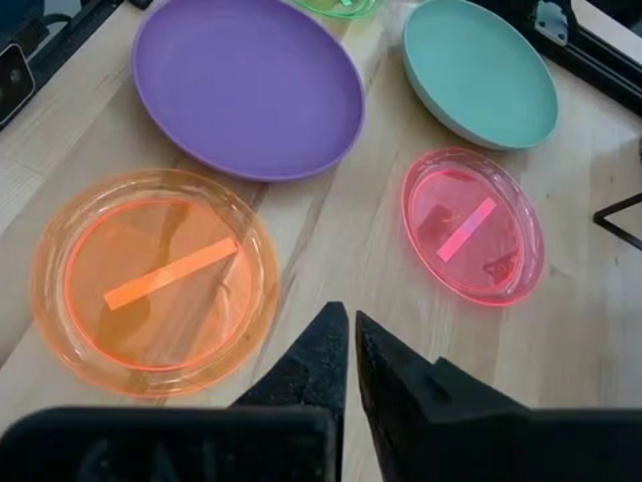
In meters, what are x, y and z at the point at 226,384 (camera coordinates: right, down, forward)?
(-0.062, 0.094, 0.282)

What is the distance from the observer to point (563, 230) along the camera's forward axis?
1.508ft

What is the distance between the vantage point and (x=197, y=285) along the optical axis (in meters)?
0.299

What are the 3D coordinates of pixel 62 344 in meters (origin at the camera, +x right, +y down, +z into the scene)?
(-0.157, 0.063, 0.255)

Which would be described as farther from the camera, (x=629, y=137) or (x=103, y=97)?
(x=629, y=137)

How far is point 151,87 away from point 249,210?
0.398 feet

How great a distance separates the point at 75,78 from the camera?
32.5 cm

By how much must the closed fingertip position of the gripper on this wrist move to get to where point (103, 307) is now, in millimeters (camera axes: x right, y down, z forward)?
(-145, 23, 162)

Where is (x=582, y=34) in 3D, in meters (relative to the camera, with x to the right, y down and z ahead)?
(0.348, -0.275, 0.589)

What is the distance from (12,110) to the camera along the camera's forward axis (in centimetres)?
28.7

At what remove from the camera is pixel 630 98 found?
23.21 inches

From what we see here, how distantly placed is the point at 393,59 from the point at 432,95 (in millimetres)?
77

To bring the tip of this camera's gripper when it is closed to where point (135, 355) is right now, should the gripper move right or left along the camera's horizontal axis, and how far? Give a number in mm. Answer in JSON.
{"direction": "left", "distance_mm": 123}

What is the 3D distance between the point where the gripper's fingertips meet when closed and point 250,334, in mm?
204

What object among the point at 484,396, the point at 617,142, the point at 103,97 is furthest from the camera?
the point at 617,142

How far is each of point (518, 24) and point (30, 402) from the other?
24.93 inches

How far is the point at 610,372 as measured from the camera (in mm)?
410

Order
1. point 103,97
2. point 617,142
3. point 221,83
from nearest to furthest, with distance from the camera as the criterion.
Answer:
point 103,97 < point 221,83 < point 617,142

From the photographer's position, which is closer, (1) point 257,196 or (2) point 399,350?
(2) point 399,350

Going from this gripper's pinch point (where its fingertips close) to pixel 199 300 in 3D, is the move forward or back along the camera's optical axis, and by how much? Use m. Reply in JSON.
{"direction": "forward", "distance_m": 0.186}

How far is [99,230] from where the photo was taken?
0.946 feet

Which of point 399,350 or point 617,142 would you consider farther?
point 617,142

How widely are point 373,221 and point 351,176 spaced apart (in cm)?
4.6

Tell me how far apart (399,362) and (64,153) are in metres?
0.310

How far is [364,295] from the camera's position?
34.6cm

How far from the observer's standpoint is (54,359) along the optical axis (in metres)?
0.252

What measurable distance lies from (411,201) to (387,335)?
1.055ft
